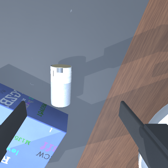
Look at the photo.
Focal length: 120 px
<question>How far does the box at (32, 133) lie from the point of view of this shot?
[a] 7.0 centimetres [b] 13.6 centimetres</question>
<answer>b</answer>
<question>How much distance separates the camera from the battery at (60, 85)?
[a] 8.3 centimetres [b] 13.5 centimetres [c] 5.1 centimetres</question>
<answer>b</answer>
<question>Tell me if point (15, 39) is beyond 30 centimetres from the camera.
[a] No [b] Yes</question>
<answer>a</answer>
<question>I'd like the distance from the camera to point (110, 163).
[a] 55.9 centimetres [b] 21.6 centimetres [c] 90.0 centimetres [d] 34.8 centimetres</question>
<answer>b</answer>
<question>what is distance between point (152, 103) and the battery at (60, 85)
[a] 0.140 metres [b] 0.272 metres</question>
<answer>a</answer>
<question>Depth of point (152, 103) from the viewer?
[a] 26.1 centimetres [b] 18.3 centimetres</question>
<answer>b</answer>
